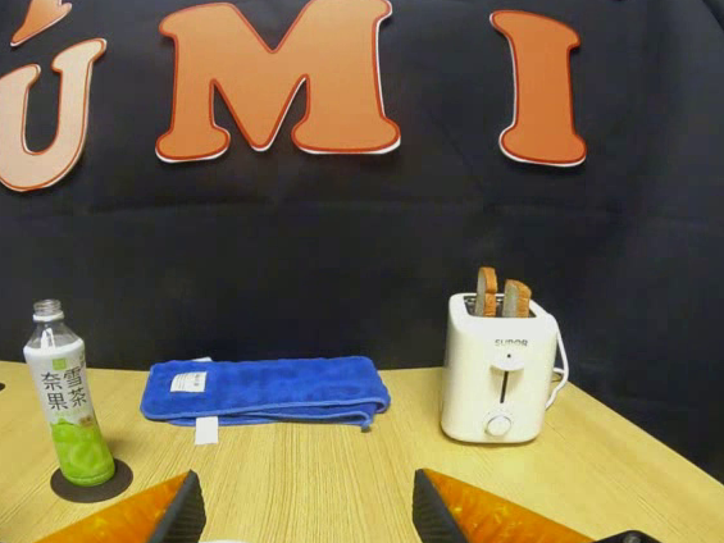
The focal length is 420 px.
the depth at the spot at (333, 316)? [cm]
67.4
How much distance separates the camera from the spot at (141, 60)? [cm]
55.0
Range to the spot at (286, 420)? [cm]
52.3
